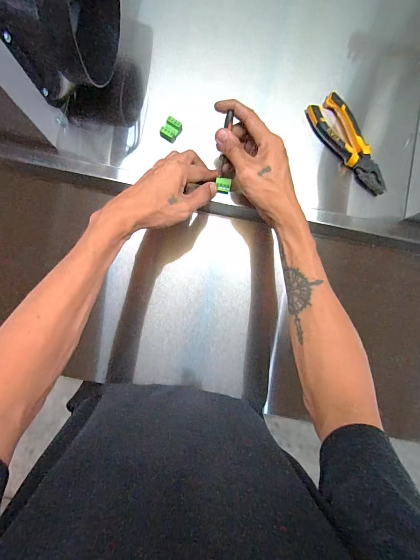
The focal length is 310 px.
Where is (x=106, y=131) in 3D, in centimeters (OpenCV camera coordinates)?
(-17.9, -25.9, 53.6)

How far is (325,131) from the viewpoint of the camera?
0.443 m

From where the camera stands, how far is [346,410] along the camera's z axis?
1.050 ft

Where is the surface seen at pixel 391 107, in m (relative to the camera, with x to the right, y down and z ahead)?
(0.323, -0.306, 0.548)

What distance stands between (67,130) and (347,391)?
511mm

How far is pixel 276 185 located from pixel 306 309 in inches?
5.91

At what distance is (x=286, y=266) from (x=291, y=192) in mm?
91

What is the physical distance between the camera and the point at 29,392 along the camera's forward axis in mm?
288

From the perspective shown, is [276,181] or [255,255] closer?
[276,181]

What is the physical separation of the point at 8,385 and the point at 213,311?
311mm

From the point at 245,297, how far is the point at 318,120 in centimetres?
28.3

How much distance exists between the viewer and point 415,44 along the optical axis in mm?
515

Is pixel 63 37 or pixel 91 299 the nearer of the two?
pixel 91 299

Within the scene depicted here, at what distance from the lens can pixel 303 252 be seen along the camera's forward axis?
0.366 m

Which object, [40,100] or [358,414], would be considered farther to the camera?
[40,100]

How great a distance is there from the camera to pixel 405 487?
0.846 ft

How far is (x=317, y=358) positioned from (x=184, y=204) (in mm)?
237

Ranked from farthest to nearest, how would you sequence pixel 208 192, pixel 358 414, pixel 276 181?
pixel 208 192, pixel 276 181, pixel 358 414

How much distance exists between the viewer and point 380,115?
0.581 metres

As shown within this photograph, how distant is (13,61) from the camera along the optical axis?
332 mm

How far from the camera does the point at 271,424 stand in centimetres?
66.9

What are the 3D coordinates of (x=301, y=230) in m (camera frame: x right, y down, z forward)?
(0.109, -0.059, 0.367)

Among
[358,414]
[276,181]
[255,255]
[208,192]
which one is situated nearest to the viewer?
[358,414]
